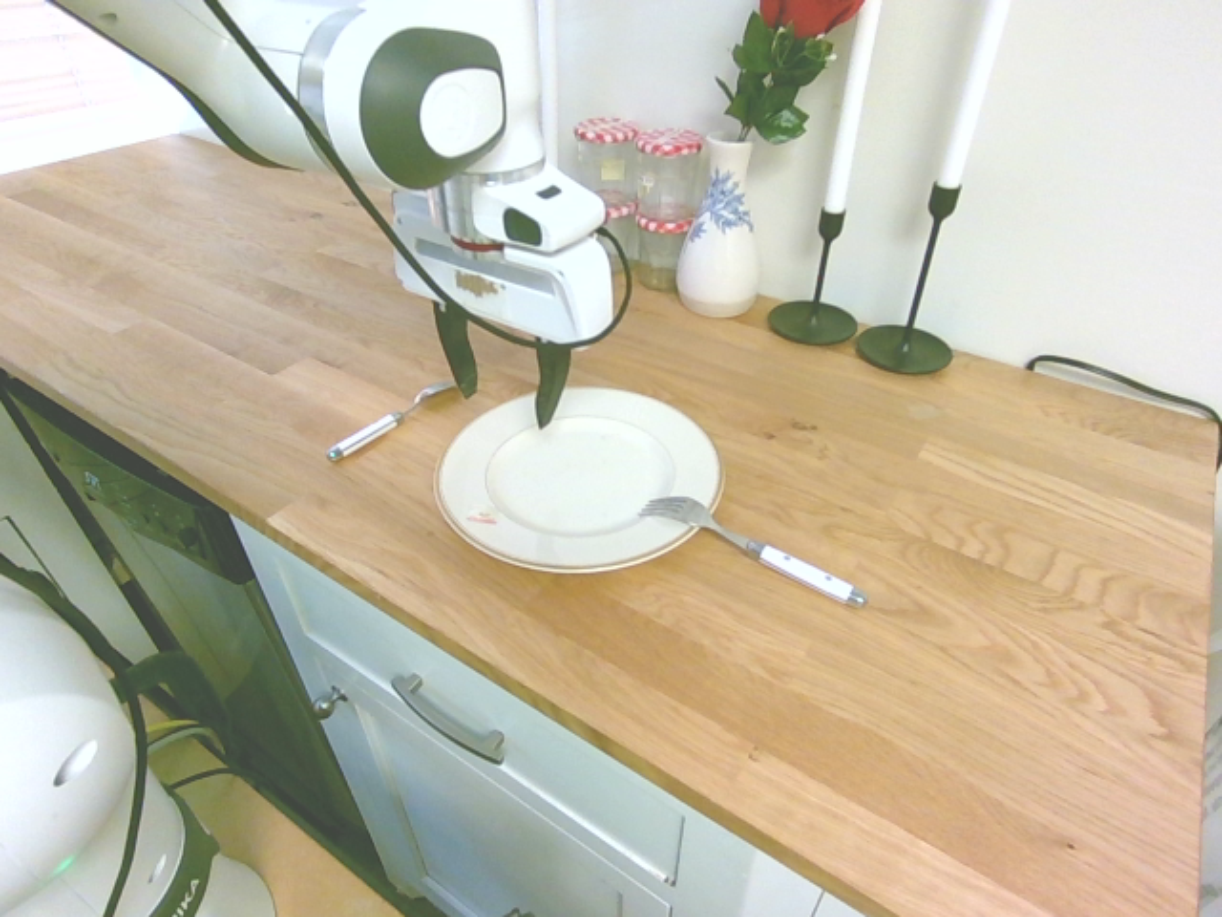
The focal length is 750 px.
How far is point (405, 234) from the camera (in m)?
0.601
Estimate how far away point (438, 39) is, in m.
0.405
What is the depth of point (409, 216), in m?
0.589
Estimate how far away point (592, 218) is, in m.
0.526
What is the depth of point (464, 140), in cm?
43.5
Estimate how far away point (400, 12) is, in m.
0.405
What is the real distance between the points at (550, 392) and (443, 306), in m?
0.118
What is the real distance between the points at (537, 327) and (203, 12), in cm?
27.2
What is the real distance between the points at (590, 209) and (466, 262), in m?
0.115
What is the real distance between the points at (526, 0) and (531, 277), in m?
0.174
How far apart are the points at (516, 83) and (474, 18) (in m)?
0.049
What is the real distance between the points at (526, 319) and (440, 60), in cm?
20.3
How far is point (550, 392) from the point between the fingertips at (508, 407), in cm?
6.7
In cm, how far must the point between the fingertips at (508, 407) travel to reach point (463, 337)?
7.4
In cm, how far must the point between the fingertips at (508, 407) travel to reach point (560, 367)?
8.3
